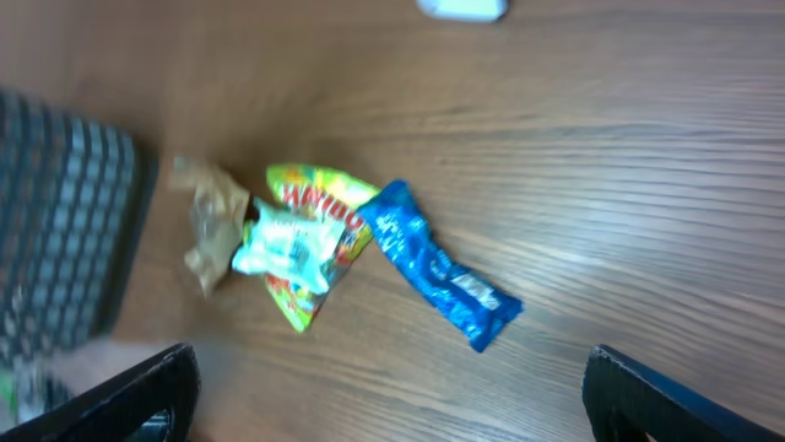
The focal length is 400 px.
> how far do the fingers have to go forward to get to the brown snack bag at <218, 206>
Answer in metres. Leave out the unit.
0.367
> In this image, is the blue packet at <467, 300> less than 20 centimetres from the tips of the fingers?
Nope
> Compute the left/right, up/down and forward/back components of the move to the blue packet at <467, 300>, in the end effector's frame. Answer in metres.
0.069 to the right / 0.141 down / 0.220 forward
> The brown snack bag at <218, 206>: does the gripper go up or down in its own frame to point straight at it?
down
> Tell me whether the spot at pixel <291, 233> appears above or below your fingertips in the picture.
Above
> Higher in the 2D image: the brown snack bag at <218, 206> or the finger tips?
The brown snack bag at <218, 206>
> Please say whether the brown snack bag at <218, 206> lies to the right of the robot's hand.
Nope
